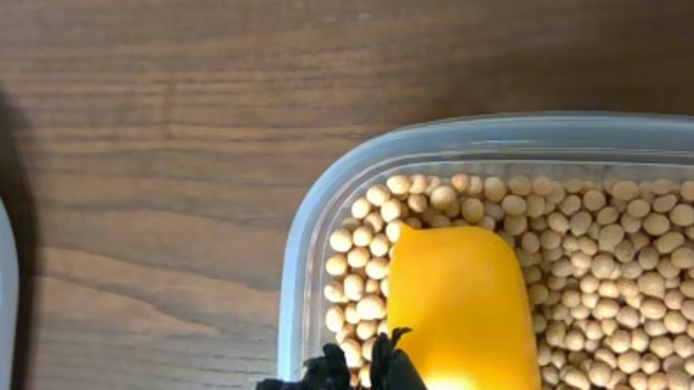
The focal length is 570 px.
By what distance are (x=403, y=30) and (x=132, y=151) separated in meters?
0.131

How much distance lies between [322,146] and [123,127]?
0.095m

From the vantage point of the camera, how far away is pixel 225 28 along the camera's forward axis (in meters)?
0.252

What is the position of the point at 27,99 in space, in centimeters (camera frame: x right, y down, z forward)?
(-15.4, -4.6, 27.3)

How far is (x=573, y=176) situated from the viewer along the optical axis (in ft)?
0.548

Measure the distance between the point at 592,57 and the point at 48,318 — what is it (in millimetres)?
260

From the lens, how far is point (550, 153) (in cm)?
15.4

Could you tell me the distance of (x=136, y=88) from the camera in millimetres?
260

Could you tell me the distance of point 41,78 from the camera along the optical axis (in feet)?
0.893

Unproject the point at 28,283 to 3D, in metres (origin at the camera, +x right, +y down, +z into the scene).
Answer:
(-0.149, 0.042, 0.265)

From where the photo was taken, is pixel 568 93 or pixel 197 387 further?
pixel 197 387

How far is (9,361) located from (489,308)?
0.222m

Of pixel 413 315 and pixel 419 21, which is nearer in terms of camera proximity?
pixel 413 315

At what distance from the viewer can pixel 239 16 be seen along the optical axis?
25.0 cm

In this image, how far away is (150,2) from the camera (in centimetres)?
26.1

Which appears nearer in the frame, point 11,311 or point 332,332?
point 332,332

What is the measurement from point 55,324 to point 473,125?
0.214 m

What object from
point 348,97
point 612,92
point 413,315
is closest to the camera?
point 413,315

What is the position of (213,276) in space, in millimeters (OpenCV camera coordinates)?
(-57, 35, 244)

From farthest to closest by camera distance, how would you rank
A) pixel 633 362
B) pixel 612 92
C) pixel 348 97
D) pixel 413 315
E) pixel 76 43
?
pixel 76 43, pixel 348 97, pixel 612 92, pixel 633 362, pixel 413 315

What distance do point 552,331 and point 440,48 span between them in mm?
117

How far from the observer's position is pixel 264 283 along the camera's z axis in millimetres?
239

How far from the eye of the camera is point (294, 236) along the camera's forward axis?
16.1 cm
